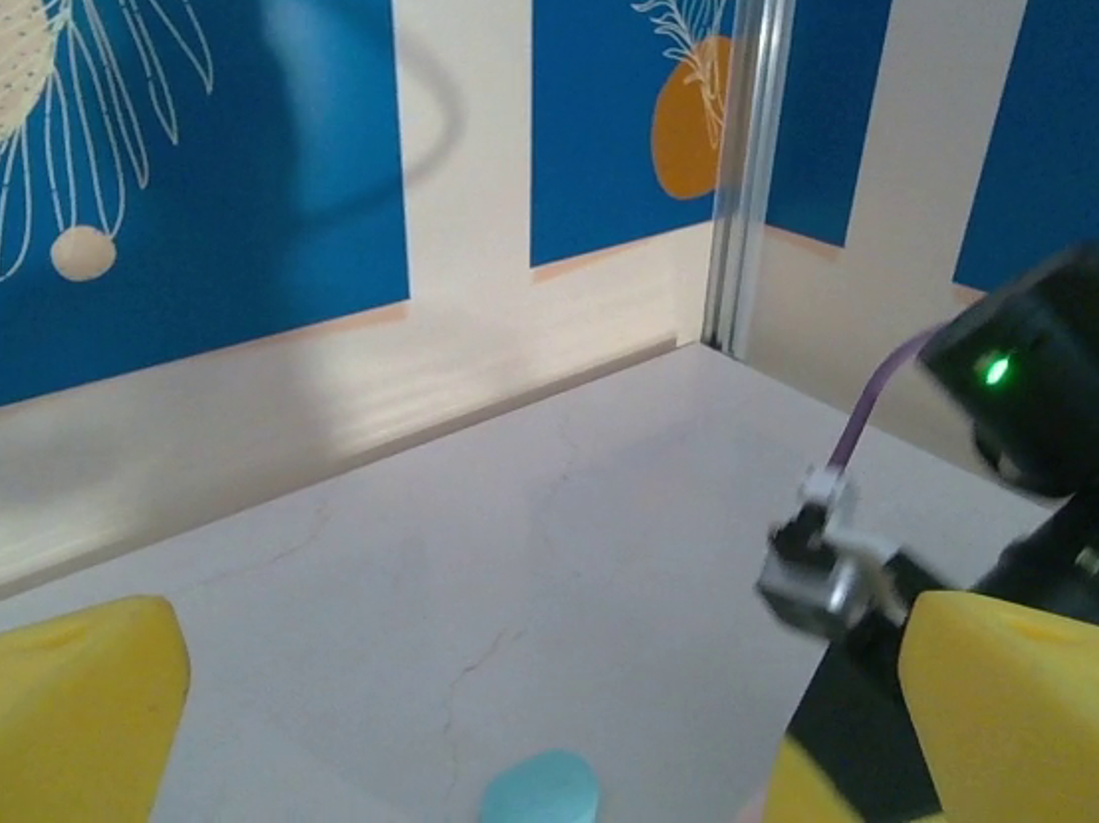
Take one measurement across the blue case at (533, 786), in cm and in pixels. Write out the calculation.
True span ≈ 5.5 cm
Edges: (487, 786), (598, 786)
Span in the image = 598 - 487 = 111 px
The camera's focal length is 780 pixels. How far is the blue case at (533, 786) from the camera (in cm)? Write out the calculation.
Depth = focal length * true span / span in the image = 780 * 5.5 / 111 = 38.6 cm
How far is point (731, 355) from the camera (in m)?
0.914
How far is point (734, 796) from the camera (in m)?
0.395
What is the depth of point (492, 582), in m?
0.531
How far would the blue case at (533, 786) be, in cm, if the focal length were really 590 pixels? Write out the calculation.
Depth = focal length * true span / span in the image = 590 * 5.5 / 111 = 29.2 cm
